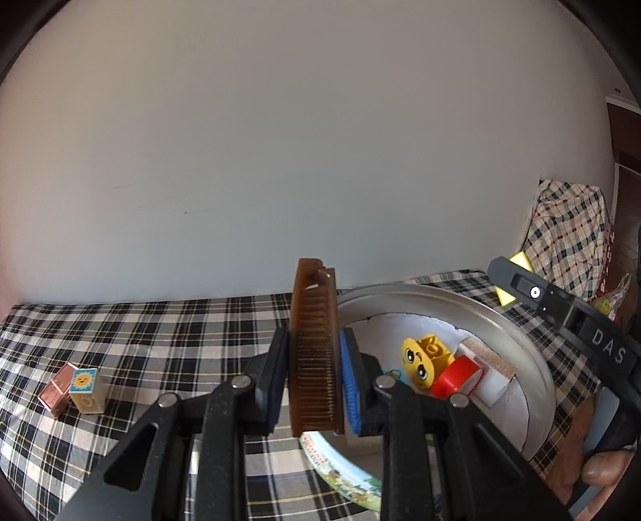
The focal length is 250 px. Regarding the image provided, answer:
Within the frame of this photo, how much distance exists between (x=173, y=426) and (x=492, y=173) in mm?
613

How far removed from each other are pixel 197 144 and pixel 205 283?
204 millimetres

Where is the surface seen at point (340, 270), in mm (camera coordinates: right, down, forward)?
(45, -7, 403)

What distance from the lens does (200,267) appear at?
1.107 ft

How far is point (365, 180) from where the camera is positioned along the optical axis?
345mm

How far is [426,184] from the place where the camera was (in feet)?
1.223

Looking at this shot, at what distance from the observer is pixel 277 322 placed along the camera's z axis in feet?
1.058

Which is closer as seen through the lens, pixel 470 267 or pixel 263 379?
pixel 263 379

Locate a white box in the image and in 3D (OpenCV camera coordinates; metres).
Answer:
(489, 361), at (0.181, 0.089, 0.192)

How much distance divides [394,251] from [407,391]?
371 mm

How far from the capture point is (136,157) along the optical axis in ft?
0.798

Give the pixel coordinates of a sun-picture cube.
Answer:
[86,389]

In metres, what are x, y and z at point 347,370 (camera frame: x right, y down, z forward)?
(0.013, 0.037, 0.089)

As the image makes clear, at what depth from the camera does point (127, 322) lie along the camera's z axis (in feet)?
0.914

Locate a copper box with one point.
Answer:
[56,395]

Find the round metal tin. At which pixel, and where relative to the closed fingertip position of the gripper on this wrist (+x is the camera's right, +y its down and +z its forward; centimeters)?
[517, 345], offset (24.0, 4.8, 7.3)

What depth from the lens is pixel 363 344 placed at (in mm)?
276

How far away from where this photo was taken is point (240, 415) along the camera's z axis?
0.216ft

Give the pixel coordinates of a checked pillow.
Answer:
(565, 233)

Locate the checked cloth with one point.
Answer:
(160,341)

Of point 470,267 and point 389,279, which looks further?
point 470,267

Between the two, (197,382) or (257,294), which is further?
(257,294)

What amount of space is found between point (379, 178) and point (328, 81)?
0.552 ft
